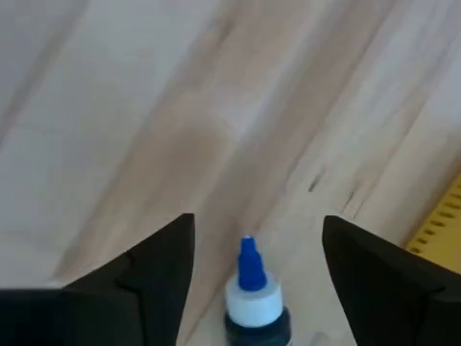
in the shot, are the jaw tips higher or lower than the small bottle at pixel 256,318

higher

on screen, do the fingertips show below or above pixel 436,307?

above

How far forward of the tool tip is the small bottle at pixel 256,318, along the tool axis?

1.7 cm

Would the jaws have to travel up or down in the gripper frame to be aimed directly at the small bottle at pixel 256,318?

down

